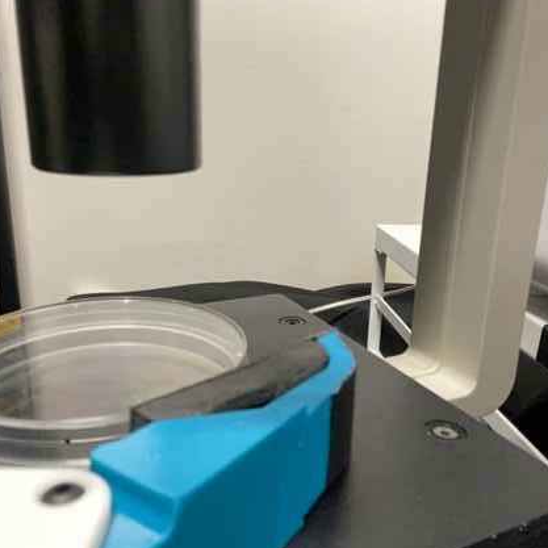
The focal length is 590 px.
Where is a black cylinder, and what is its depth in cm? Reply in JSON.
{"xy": [107, 33], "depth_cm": 13.5}
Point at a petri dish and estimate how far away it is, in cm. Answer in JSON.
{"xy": [40, 384], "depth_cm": 17.5}
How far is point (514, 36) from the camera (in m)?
0.208
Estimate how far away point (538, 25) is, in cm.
20.5
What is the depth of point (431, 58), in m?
0.902
